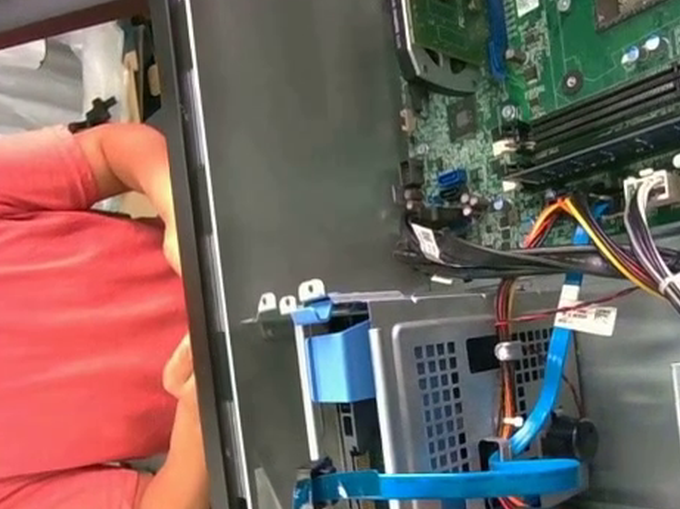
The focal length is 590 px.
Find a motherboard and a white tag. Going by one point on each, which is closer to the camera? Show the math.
Motherboard: at (587, 84), depth ≈ 28.8 cm
White tag: at (593, 320), depth ≈ 25.0 cm
Depths: 25.0 < 28.8
Answer: white tag
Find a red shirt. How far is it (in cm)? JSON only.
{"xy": [59, 317], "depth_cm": 69.0}
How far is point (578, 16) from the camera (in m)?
0.29
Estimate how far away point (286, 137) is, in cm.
30.9
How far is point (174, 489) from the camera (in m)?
0.70
